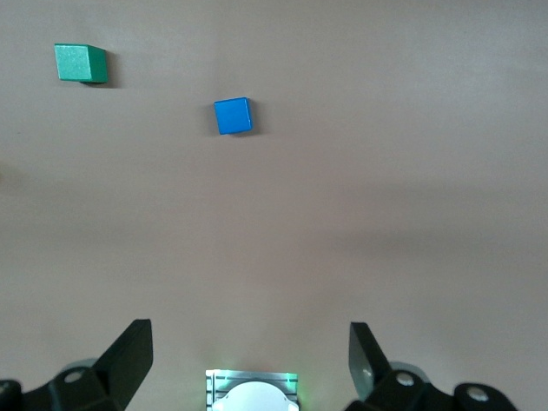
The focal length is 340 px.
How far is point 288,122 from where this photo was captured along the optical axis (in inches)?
22.08

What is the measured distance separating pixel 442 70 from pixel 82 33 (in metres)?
0.57

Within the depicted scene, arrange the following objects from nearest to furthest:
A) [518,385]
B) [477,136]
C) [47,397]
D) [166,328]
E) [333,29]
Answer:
[47,397] < [333,29] < [477,136] < [166,328] < [518,385]

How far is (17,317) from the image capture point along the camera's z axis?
666 mm

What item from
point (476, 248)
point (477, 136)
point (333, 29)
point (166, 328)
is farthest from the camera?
point (166, 328)

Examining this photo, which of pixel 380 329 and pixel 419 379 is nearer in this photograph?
pixel 419 379

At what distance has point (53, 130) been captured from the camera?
56.2 cm

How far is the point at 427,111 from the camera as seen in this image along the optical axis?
21.88 inches

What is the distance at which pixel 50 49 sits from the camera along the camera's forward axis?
526 mm

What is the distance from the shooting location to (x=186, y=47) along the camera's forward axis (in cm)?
52.7

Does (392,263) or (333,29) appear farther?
(392,263)

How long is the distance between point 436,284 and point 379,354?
0.61 meters

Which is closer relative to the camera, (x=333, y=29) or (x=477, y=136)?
(x=333, y=29)

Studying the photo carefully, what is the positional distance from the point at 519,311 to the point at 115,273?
0.80 metres

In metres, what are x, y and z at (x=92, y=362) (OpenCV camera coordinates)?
(-0.381, 0.330, 0.700)

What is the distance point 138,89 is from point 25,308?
1.609ft

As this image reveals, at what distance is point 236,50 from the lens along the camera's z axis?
52.9 cm

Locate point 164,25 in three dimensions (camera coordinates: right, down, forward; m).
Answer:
(-0.169, -0.278, 0.518)

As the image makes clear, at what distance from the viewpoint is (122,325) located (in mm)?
673

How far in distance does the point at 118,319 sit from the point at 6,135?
386 millimetres

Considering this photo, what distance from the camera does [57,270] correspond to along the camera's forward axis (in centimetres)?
63.7

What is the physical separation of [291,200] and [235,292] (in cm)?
21.3

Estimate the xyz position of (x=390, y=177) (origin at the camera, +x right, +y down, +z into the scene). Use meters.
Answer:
(0.204, -0.049, 0.588)
